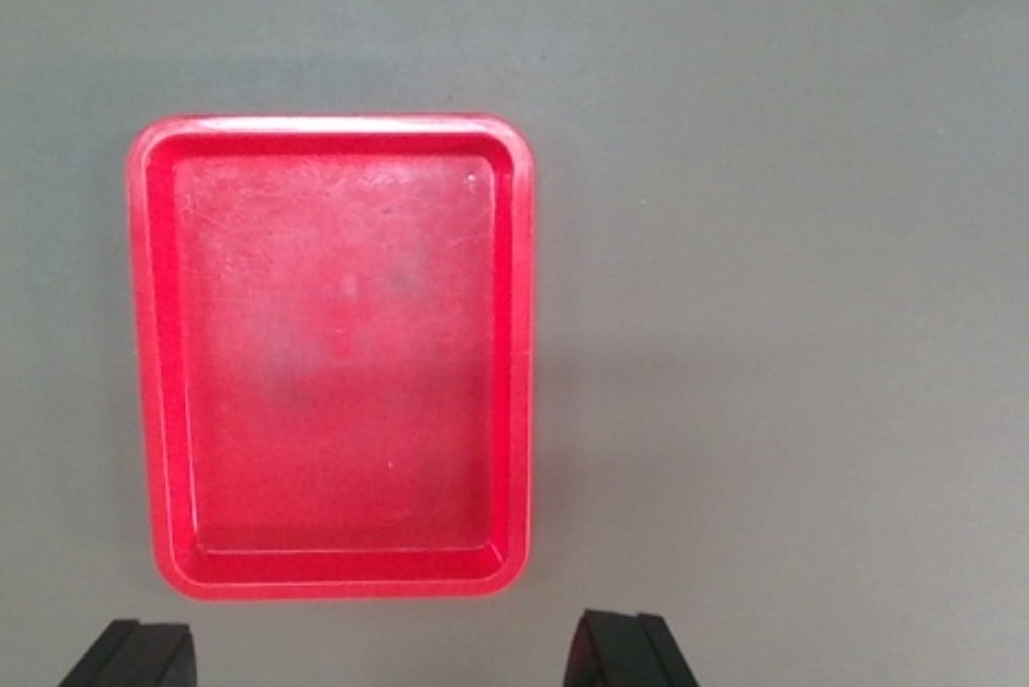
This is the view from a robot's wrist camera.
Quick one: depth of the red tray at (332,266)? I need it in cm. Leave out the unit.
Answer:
59.2
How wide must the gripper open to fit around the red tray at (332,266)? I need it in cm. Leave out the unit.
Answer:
26.4
